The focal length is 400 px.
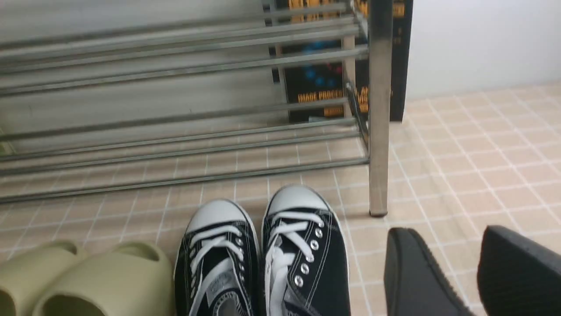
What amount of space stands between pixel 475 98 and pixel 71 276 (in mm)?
648

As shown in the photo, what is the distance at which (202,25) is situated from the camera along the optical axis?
567 mm

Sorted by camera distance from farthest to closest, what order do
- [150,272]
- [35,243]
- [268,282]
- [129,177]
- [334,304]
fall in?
[129,177] → [35,243] → [150,272] → [334,304] → [268,282]

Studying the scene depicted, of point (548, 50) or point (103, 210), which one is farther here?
point (548, 50)

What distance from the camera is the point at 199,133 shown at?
0.673m

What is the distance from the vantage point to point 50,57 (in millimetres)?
451

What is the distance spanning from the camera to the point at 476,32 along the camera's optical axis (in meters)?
0.642

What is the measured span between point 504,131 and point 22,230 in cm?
71.1

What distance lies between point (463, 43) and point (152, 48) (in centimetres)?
48.6

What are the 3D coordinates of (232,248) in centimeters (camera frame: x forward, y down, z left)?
(40.2, 8.4, 5.7)

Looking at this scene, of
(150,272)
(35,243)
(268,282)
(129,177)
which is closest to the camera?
(268,282)

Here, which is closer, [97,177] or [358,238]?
[358,238]

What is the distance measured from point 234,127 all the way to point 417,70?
0.330 m

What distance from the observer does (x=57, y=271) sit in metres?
0.419

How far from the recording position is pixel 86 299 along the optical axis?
352mm

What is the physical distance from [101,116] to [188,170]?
0.207m

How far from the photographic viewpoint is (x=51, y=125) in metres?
0.701

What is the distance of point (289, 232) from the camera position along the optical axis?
15.92 inches

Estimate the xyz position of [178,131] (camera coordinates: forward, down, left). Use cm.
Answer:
(70.3, -6.0, 19.5)

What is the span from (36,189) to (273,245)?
2.154 ft

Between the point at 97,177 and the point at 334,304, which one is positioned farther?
the point at 97,177

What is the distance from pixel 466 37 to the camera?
64.7 cm

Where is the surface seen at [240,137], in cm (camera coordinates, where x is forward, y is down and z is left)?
(66.3, -4.6, 8.1)
